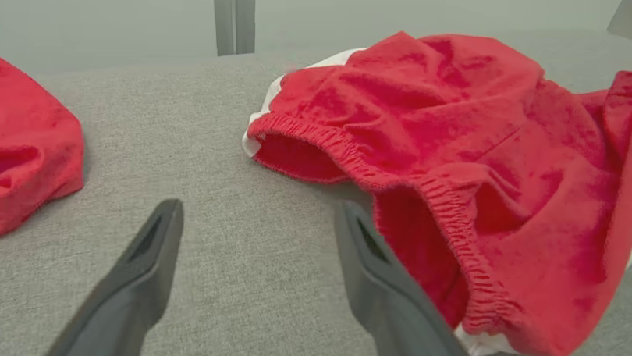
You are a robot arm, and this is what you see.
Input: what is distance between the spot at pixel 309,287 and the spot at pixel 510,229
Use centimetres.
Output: 10.9 centimetres
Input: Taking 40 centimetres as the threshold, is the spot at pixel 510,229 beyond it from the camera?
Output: no
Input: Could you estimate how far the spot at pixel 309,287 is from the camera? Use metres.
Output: 0.195 metres
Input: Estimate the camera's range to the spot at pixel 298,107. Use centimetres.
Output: 24.4 centimetres
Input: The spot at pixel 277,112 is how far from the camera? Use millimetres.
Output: 245 millimetres
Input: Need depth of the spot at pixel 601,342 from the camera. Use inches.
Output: 8.0 inches
